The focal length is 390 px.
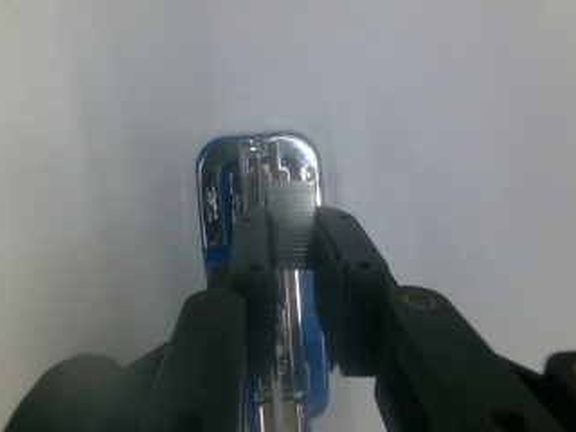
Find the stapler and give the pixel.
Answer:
[258, 193]

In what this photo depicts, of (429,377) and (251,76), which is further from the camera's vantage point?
(251,76)

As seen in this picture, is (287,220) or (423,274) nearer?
(287,220)

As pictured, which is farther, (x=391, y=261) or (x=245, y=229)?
(x=391, y=261)

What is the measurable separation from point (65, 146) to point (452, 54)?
7.39 inches

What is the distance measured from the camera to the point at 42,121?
17.6 centimetres

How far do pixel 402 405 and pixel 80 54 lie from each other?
7.61 inches

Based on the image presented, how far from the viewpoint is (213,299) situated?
0.231ft

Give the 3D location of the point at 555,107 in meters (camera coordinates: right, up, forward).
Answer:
(0.125, 0.051, 0.194)

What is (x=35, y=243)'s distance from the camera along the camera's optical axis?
0.18 m

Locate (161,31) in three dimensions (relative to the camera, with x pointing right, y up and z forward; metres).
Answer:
(-0.060, 0.087, 0.178)

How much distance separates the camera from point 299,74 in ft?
0.60

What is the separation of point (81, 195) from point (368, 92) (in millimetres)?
144

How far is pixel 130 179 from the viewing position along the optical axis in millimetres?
181

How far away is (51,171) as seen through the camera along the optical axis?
178mm

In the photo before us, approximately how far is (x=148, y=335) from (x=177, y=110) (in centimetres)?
10.9

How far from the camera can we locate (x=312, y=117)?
186 millimetres

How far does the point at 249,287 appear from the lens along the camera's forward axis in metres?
0.07
